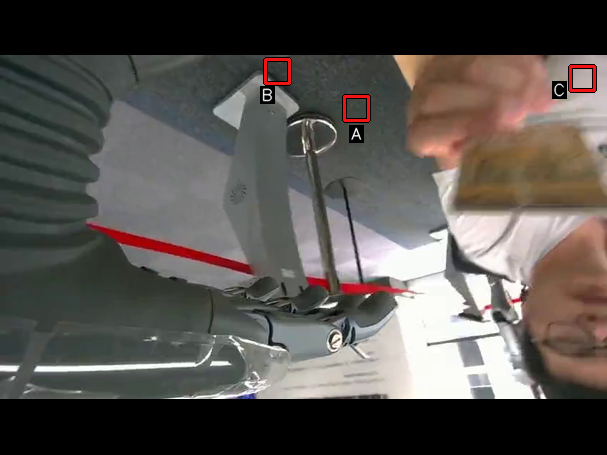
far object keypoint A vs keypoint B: keypoint A
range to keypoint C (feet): 2.0
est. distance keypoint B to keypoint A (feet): 1.4
